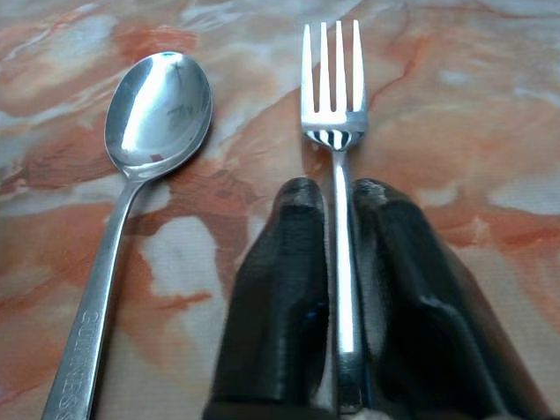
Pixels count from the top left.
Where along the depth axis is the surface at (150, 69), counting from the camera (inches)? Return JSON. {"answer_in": 5.3}
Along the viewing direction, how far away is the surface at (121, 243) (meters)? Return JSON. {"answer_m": 0.114}
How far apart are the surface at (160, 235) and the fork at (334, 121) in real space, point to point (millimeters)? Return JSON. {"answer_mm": 76}
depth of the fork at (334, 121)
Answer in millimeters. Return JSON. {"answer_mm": 136}
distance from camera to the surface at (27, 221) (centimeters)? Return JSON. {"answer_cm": 12.3}
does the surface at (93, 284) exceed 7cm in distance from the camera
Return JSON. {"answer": true}
